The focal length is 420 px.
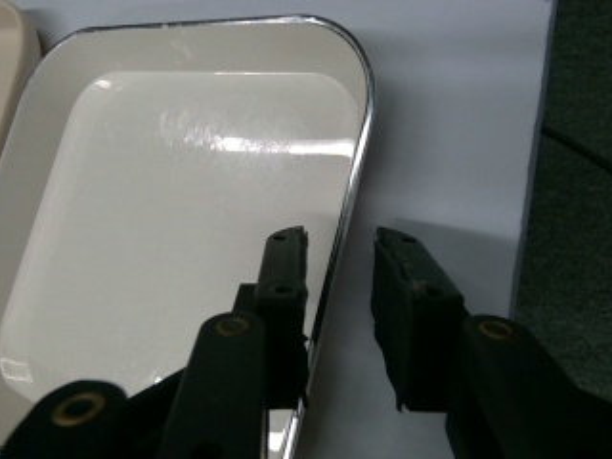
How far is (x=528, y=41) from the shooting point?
0.381 ft

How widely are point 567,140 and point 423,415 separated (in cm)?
70.7

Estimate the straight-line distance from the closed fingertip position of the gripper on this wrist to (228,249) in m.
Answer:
0.04

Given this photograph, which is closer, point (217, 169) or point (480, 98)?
point (480, 98)

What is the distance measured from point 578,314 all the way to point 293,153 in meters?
0.66

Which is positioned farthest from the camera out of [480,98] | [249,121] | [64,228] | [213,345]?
[64,228]

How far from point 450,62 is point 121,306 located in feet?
0.45

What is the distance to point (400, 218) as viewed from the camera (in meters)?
0.12

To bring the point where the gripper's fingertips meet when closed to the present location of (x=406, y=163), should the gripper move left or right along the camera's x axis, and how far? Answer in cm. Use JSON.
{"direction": "right", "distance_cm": 2.3}

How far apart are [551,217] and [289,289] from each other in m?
0.71

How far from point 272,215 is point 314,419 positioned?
62 millimetres

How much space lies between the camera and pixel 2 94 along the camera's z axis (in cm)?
20.0

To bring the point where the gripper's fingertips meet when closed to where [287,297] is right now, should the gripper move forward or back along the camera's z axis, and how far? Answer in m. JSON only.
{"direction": "back", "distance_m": 0.040}

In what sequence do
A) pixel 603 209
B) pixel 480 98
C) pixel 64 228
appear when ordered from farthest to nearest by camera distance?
pixel 603 209 → pixel 64 228 → pixel 480 98

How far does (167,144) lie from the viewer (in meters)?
0.16

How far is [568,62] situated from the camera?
69.5 centimetres

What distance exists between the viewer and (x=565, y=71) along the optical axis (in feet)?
2.28

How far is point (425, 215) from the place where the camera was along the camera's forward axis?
11.9cm

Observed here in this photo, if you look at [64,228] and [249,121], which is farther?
[64,228]

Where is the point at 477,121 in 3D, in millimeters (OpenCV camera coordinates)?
(48, -30, 118)

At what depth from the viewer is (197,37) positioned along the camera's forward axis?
142 millimetres

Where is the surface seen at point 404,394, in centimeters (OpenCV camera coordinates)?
(1.7, 2.9, 7.4)

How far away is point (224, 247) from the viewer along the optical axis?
13.9 cm

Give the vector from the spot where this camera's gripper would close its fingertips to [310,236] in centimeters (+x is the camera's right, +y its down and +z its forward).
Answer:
(-0.5, -0.4, 1.5)

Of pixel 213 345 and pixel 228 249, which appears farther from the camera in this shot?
pixel 228 249

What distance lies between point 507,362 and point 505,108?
82mm

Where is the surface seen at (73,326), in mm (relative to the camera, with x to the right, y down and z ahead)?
(-89, 37, 157)
